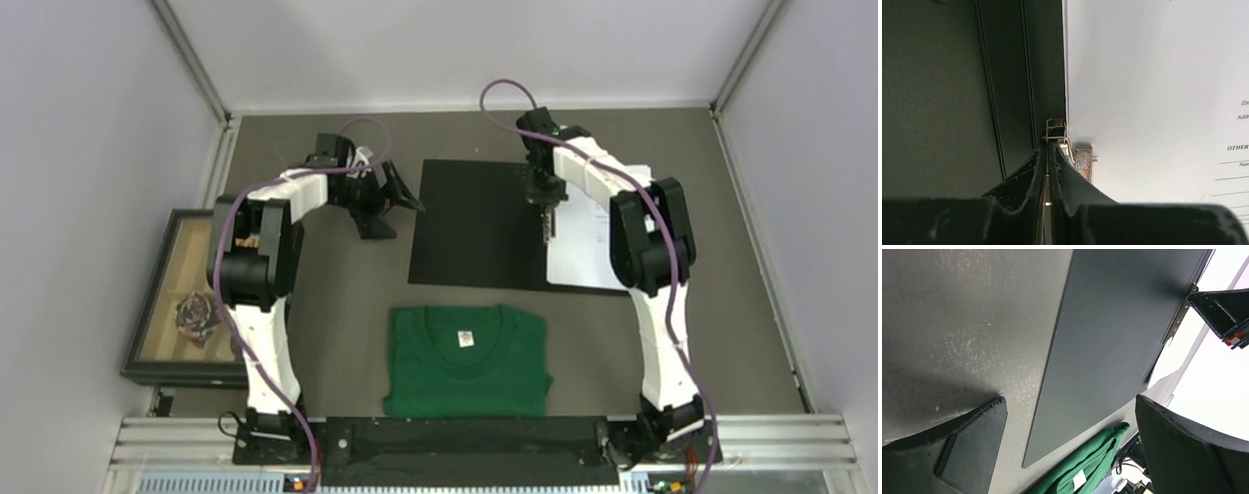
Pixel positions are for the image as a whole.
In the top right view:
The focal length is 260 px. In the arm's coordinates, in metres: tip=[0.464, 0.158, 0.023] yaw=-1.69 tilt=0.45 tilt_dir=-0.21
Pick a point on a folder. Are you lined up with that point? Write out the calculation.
Folder: at (919, 84)
Where the gripper would land: (1046, 145)
Gap right in the image: about -0.064 m
Gap up in the image: about 0.038 m
Image right, in the arm's axes = (cos(yaw), sin(yaw)) = (cos(-1.69), sin(-1.69)) = (-0.119, -0.993)
Image up, in the arm's axes = (-sin(yaw), cos(yaw)) = (0.993, -0.119)
Move = gap right * image right + gap up * image up = -0.064 * (-0.119, -0.993) + 0.038 * (0.993, -0.119) = (0.045, 0.059) m
Target = tip + move = (0.464, 0.158) + (0.045, 0.059) = (0.509, 0.217) m
Length of the move = sqrt(0.045^2 + 0.059^2) = 0.074 m
Lined up (within 0.02 m)? 0.074 >= 0.02, so no
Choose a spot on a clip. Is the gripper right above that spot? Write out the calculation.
Clip: at (1055, 127)
Where the gripper would land: (1046, 145)
Gap right in the image: about 0.005 m
Gap up in the image: about 0.013 m
Image right, in the arm's axes = (cos(yaw), sin(yaw)) = (cos(-1.69), sin(-1.69)) = (-0.119, -0.993)
Image up, in the arm's axes = (-sin(yaw), cos(yaw)) = (0.993, -0.119)
Move = gap right * image right + gap up * image up = 0.005 * (-0.119, -0.993) + 0.013 * (0.993, -0.119) = (0.012, -0.007) m
Target = tip + move = (0.464, 0.158) + (0.012, -0.007) = (0.476, 0.151) m
Length of the move = sqrt(0.012^2 + (-0.007)^2) = 0.014 m
Lined up (within 0.02 m)? 0.014 < 0.02, so yes
